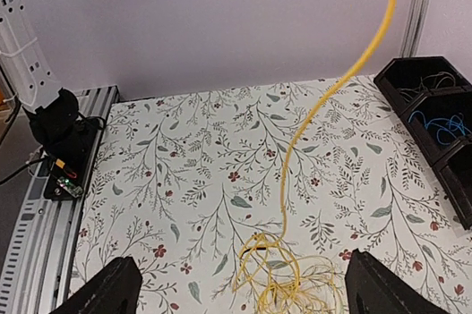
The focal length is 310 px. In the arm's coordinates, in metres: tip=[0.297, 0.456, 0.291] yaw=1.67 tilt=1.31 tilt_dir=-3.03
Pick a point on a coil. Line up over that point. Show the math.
Coil: at (294, 291)
Where the gripper would land: below the image
Gap right in the image ≈ 0.055 m
Gap up in the image ≈ 0.076 m
Image right, in the arm's axes = (cos(yaw), sin(yaw)) = (cos(1.67), sin(1.67)) = (-0.099, 0.995)
Image up, in the arm's axes = (-sin(yaw), cos(yaw)) = (-0.995, -0.099)
Move = gap right × image right + gap up × image up = 0.055 × (-0.099, 0.995) + 0.076 × (-0.995, -0.099) = (-0.081, 0.047) m
New position = tip + move = (0.297, 0.456) + (-0.081, 0.047) = (0.216, 0.503) m
Distance to move = √((-0.081)² + 0.047²) = 0.094 m
Already lined up (within 0.02 m)? 0.094 ≥ 0.02, so no
